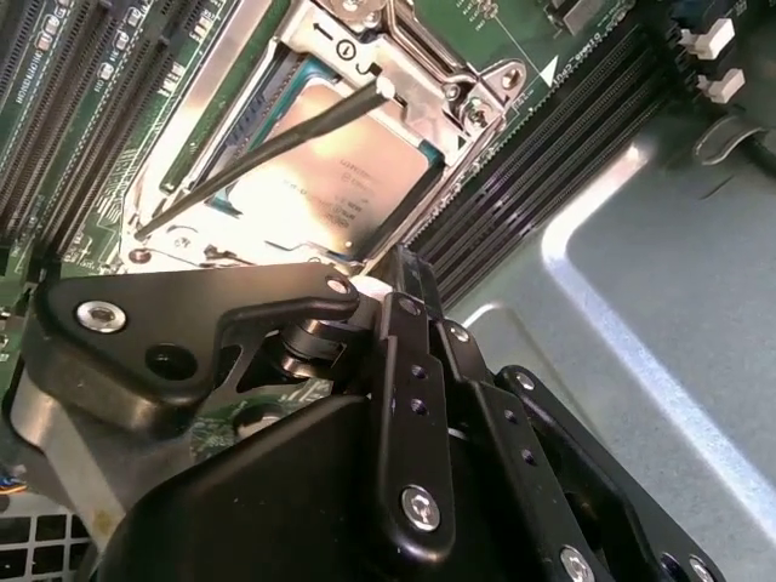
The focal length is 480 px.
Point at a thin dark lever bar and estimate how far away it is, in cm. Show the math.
Position in the image: (280, 138)
Opposite edges: (139, 229), (388, 86)
Apparent size = √((388 - 139)² + (229 - 86)²) = 287 px
True size ≈ 7.0 cm
Distance from the camera = focal length · true size / apparent size = 480 · 7.0 / 287 = 11.7 cm
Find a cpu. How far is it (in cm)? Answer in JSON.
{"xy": [321, 169], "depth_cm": 11.8}
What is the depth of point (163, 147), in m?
0.11
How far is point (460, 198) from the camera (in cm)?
15.2
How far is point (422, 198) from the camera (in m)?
0.14
